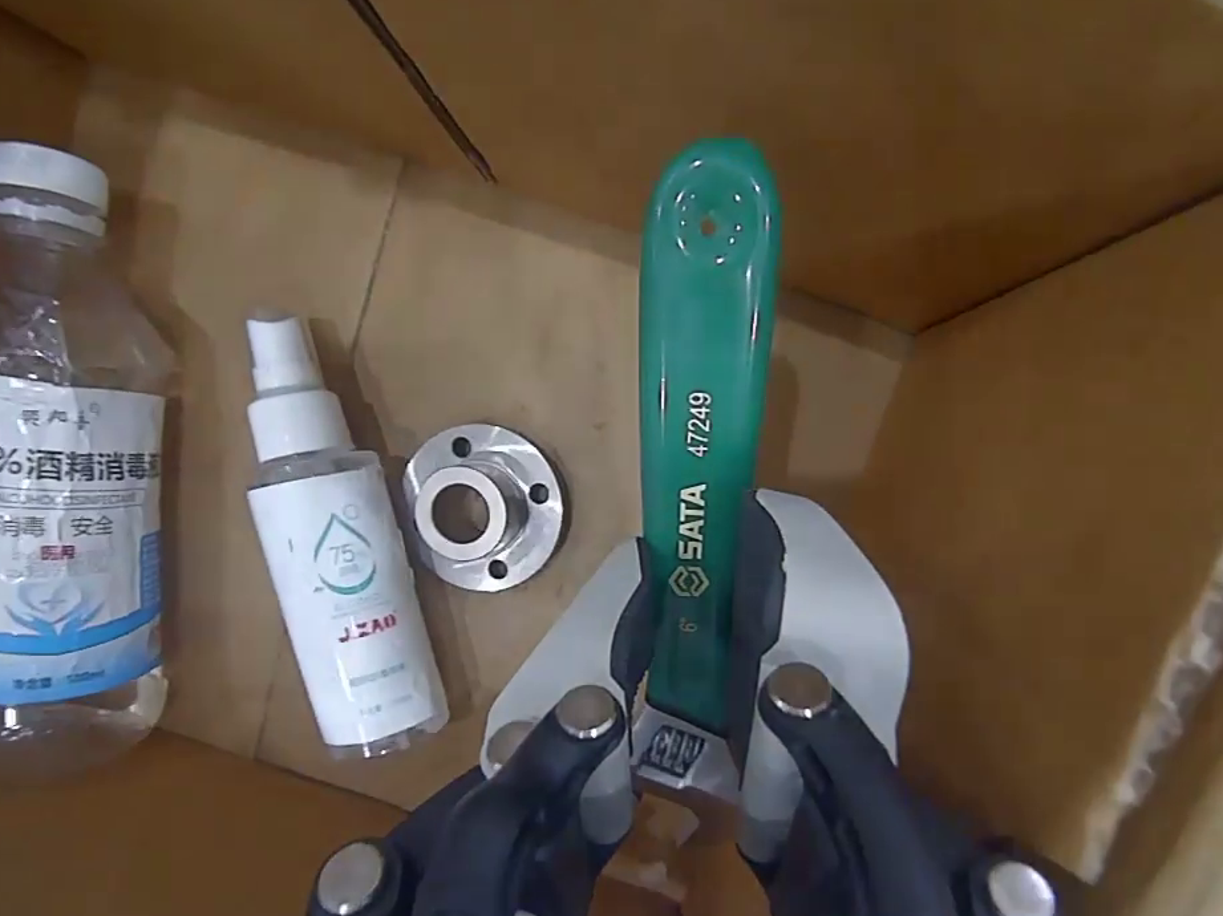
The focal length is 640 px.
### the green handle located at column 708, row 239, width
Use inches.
0.8 inches

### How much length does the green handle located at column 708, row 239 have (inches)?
4.1 inches

